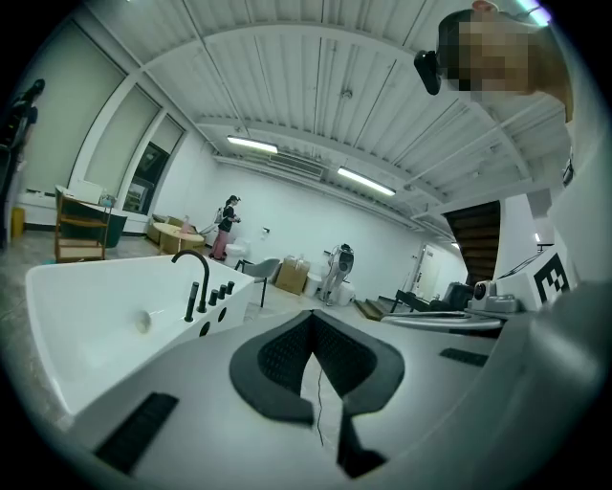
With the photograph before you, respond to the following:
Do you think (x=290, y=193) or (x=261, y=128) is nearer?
(x=261, y=128)

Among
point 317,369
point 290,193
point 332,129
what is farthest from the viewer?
point 290,193

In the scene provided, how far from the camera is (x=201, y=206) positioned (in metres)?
3.567

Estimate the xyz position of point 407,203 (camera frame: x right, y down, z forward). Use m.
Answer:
(2.381, -0.931, 2.960)

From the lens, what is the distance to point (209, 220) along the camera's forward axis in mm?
3606

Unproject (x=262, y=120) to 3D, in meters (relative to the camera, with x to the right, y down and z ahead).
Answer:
(-0.787, -2.165, 2.041)

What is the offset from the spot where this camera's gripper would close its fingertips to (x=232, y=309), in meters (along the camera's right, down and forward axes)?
(-0.572, 0.456, 0.861)

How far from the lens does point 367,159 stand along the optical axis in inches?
82.02

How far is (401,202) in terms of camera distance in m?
3.102

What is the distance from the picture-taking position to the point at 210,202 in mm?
3613

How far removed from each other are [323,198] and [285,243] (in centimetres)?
154.9

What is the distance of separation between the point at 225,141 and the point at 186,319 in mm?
4150

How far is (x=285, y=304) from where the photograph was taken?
2.249 meters

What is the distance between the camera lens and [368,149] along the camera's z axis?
6.661 ft

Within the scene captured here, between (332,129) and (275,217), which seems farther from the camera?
(275,217)

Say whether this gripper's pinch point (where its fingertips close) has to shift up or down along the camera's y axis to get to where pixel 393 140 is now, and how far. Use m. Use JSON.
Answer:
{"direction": "up", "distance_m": 1.509}

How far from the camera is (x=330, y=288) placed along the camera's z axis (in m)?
3.019

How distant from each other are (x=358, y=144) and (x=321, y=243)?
2.373m

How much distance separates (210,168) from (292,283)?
383.8cm

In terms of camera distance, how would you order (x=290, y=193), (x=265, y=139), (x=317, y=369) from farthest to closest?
(x=290, y=193) → (x=265, y=139) → (x=317, y=369)

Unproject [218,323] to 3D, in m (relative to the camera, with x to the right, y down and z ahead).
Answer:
(-0.570, 0.524, 0.774)

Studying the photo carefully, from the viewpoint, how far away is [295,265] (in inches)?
113.91

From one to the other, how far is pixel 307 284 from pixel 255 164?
3142 millimetres

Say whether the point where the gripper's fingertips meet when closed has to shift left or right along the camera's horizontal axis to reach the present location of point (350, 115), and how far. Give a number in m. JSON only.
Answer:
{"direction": "right", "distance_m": 0.567}

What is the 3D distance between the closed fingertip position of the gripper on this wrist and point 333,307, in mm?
3089

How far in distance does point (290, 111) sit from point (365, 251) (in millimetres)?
3499

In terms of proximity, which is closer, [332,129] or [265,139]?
[332,129]
